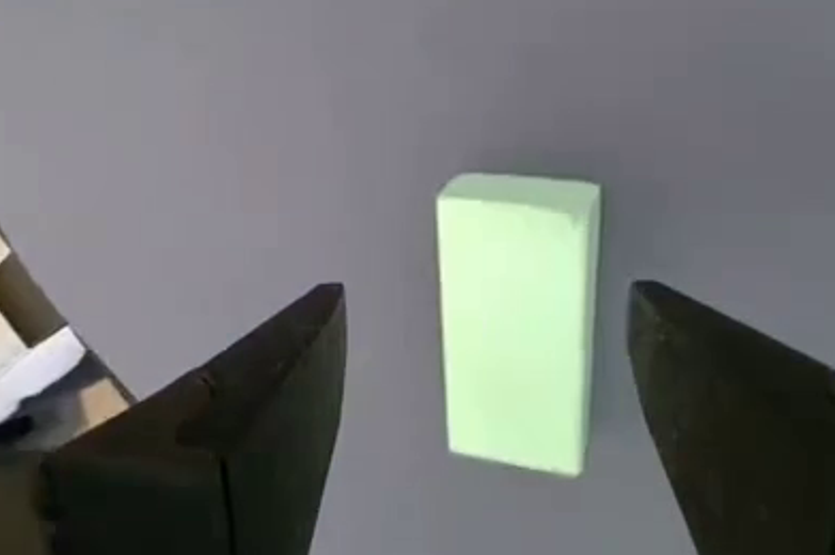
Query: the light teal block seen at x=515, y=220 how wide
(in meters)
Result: Around 0.029m.
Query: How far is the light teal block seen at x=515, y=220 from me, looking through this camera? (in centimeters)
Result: Around 12.6cm.
